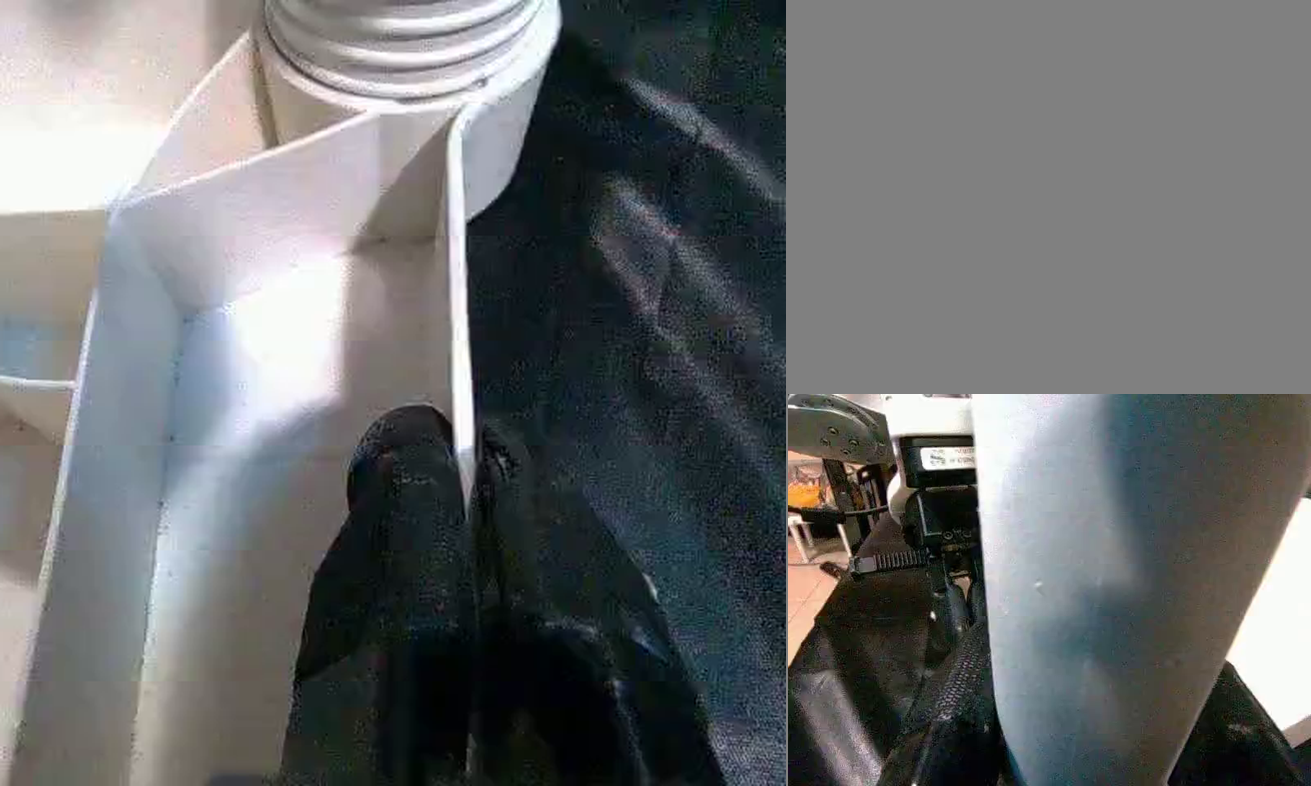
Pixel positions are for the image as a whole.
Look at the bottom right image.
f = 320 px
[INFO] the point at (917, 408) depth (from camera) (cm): 17.8
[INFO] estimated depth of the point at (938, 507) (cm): 20.4
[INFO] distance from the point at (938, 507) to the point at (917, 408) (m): 0.056
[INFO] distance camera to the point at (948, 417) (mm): 182
